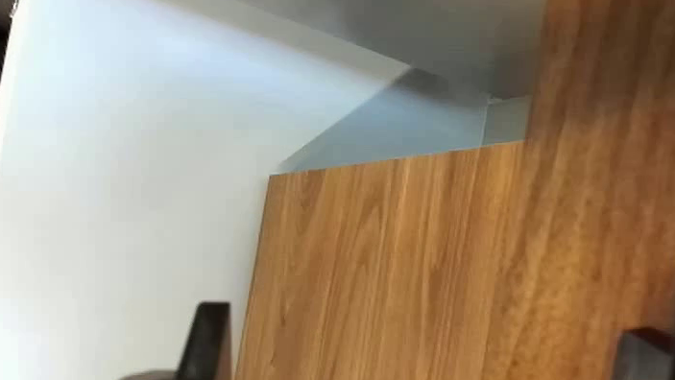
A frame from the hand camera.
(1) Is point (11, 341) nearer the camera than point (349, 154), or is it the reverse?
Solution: point (11, 341)
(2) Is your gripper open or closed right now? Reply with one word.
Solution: Open
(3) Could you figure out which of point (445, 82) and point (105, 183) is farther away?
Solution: point (445, 82)
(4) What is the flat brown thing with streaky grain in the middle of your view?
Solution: It looks like a wooden or wood-effect panel.
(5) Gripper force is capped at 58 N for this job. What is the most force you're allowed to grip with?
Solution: My grip force is limited to 58 N.
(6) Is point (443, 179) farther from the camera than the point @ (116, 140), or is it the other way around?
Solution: the point @ (116, 140)
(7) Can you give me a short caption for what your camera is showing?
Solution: Wood-grain panels beside a pale, smooth surface, with dark gripper tips at the lower edge.
